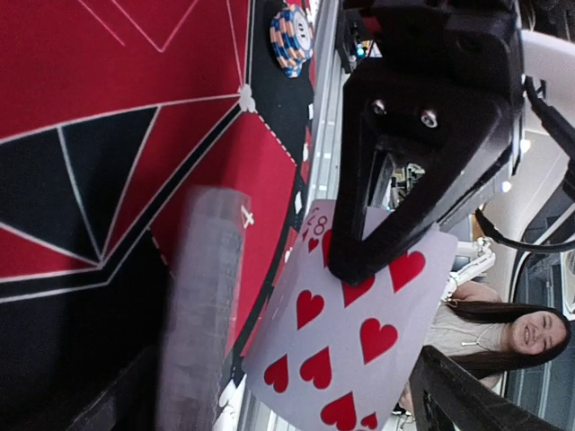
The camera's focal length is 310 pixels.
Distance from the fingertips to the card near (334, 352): 1.7 cm.
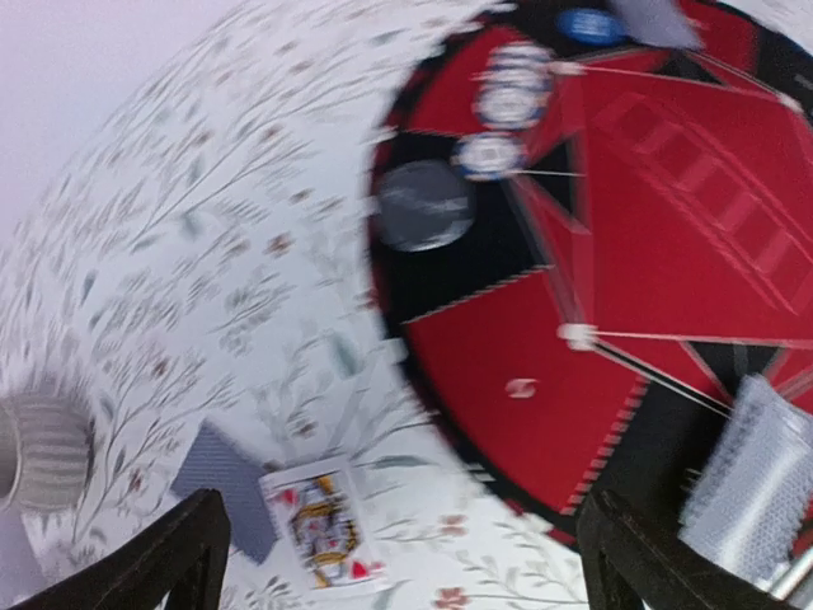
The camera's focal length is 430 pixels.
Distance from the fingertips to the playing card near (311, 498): 16.4 cm.
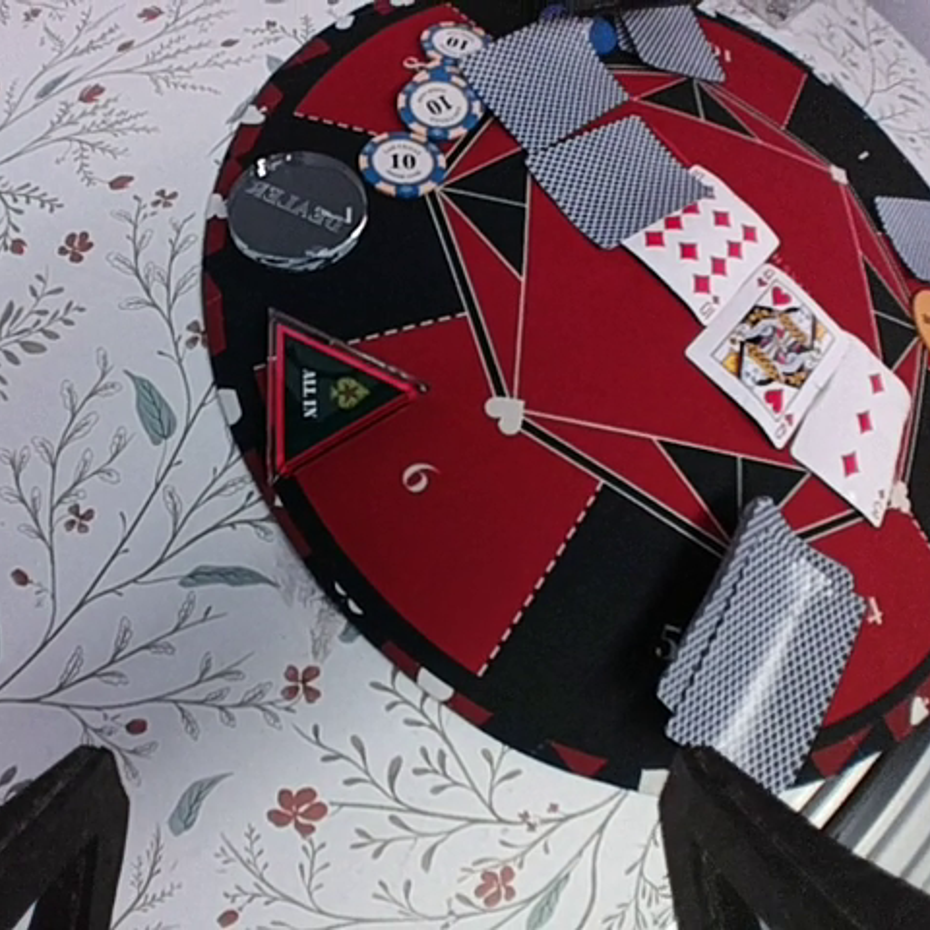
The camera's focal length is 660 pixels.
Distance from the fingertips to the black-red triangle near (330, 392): 17.1 cm.
